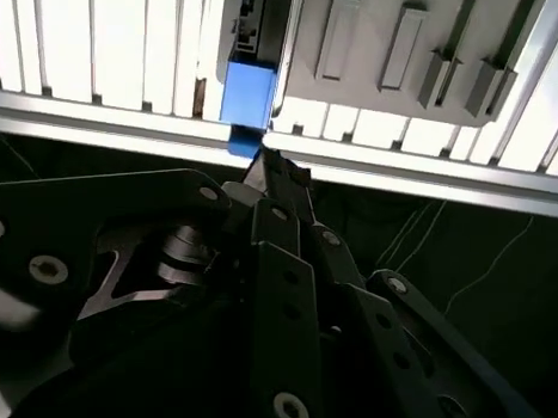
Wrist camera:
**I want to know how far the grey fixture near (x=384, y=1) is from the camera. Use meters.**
About 0.316 m.

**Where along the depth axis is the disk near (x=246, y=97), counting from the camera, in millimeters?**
About 197 mm.

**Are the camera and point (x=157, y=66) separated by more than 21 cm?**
Yes.

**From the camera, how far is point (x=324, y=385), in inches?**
About 3.2 in.

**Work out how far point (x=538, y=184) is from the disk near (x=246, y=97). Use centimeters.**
About 30.7 cm.

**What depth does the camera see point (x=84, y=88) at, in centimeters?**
About 35.5 cm.

